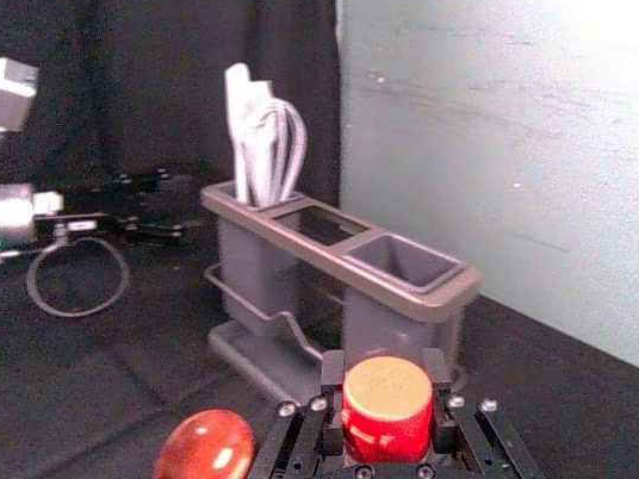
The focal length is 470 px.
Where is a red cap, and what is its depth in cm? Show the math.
Location: (388, 410)
Edge pixels: (342, 409), (432, 409)
Size in pixels = 432 − 342 = 90 px
Real size ≈ 2.5 cm
Distance from the camera = focal length × real size ÷ size in pixels = 470 × 2.5 ÷ 90 = 13.1 cm
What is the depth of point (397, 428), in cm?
12.5
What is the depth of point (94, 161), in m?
0.848
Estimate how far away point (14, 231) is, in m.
0.415
